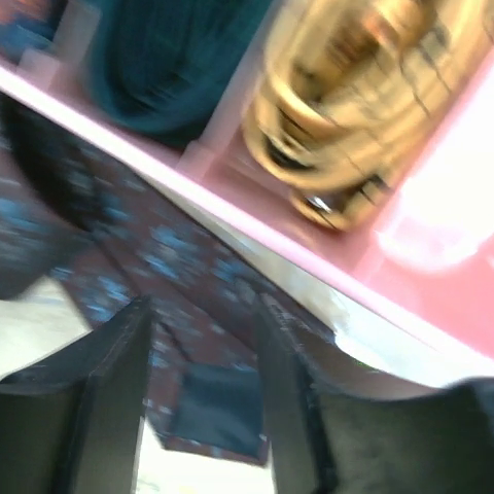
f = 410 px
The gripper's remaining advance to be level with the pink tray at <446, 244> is 2.9 cm.
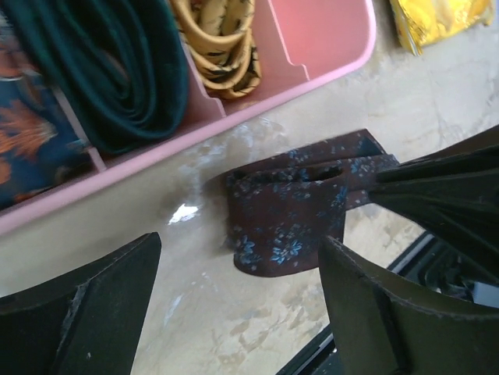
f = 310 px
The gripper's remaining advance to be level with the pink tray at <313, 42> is 15.0 cm.
